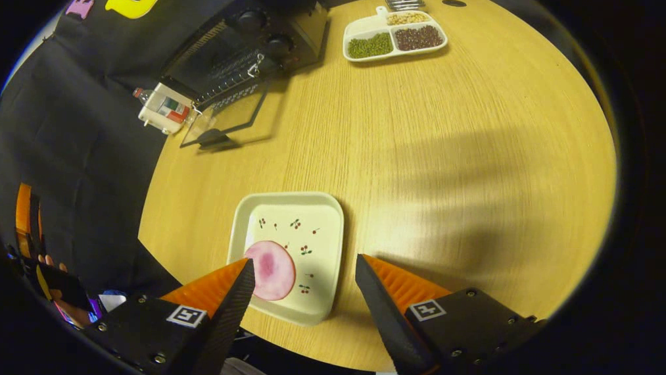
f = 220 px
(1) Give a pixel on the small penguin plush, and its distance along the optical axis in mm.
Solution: Not visible.
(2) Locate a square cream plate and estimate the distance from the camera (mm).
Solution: [314, 221], 219 mm
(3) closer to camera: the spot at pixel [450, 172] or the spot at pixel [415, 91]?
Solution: spot at pixel [450, 172]
